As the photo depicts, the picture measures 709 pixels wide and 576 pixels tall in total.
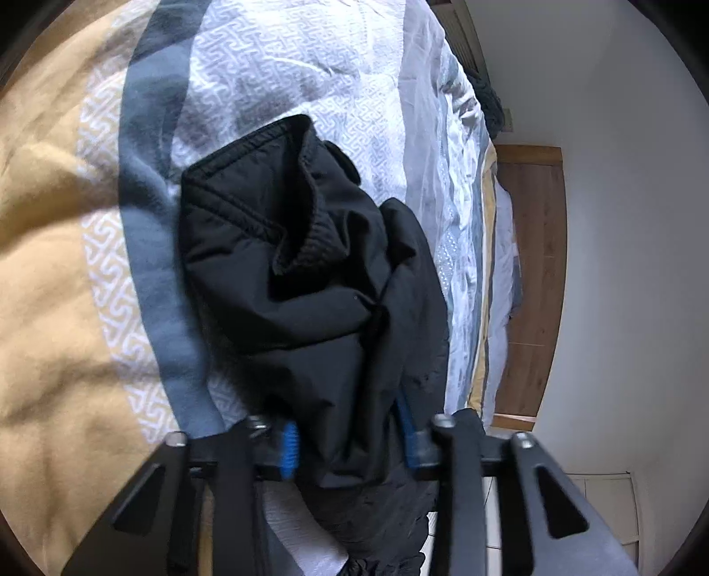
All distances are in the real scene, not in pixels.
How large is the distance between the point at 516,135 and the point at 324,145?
1.808m

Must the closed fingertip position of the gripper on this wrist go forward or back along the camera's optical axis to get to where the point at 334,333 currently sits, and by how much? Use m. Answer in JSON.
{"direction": "back", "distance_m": 0.043}

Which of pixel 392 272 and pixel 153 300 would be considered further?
pixel 392 272

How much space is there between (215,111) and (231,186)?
0.109ft

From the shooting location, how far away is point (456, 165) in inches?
16.01

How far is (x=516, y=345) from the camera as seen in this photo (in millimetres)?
1492

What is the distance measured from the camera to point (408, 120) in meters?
0.193

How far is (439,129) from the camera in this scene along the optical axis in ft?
0.944

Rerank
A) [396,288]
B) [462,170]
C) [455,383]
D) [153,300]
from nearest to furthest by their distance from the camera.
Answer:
[153,300] → [396,288] → [462,170] → [455,383]

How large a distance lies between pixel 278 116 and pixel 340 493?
0.170 metres

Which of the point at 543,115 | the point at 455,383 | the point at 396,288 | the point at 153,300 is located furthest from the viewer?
the point at 543,115

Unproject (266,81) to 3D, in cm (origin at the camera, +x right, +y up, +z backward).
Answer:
(-3.6, 9.1, -8.3)

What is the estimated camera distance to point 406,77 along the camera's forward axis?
0.584 ft

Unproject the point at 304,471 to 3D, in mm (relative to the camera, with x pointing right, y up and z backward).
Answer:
(-18, -67, -87)

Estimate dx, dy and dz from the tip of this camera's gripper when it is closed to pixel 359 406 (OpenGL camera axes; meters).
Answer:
(0.003, -0.003, 0.042)

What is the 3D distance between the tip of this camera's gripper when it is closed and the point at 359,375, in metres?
0.041

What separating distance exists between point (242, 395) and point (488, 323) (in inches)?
53.97

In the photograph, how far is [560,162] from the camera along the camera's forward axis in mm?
1104

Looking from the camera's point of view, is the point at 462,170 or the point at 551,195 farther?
the point at 551,195

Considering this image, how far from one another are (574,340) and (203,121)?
1.930 meters

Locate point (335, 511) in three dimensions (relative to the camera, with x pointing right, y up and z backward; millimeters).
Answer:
(-8, -105, -102)

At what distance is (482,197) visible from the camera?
941 mm

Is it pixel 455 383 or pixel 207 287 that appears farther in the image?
pixel 455 383

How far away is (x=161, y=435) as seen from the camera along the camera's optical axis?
0.204ft

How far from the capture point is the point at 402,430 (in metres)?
0.081

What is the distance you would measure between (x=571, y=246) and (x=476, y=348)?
0.964 metres

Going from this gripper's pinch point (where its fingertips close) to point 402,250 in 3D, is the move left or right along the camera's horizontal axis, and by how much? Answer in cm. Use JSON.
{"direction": "right", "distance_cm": 2.0}
